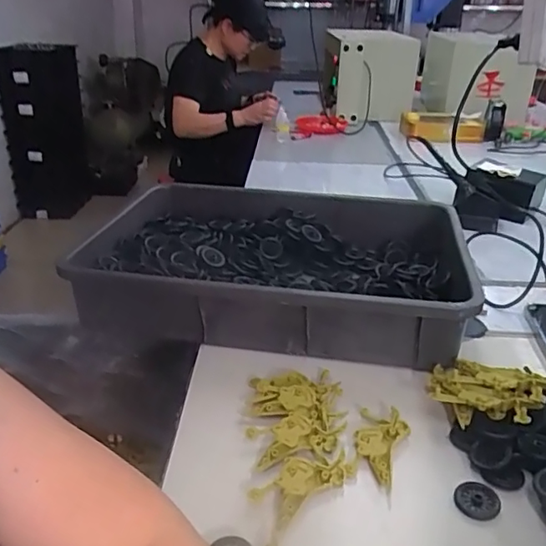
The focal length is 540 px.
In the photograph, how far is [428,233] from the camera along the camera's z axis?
0.862 m

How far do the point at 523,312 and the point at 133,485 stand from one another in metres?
0.641

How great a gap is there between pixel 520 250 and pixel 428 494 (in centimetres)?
46.3

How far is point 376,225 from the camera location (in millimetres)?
901

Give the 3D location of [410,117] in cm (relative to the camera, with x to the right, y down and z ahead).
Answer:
(44.5, -50.5, 176.6)

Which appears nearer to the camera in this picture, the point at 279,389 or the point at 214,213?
the point at 279,389

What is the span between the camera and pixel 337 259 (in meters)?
0.866

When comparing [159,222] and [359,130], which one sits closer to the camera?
[159,222]

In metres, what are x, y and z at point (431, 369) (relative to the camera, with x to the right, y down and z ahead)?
(0.183, 0.112, 0.631)

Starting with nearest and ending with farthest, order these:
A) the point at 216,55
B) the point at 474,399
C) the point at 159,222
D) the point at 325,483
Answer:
the point at 325,483
the point at 474,399
the point at 159,222
the point at 216,55

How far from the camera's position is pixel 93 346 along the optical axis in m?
0.903

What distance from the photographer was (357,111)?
1873mm

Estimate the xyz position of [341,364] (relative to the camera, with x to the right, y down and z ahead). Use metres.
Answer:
(0.081, 0.109, 0.650)

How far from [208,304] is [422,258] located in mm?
385

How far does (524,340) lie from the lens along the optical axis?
72.6 centimetres

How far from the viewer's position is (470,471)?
0.505m

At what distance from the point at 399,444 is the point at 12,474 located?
37.6 cm

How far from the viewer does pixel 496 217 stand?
104.0 cm

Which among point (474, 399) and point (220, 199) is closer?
point (474, 399)

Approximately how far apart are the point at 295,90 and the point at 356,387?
6.999ft

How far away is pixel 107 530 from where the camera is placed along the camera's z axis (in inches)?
11.31

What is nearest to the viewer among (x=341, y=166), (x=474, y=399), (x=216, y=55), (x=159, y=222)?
(x=474, y=399)

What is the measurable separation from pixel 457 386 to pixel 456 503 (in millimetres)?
125
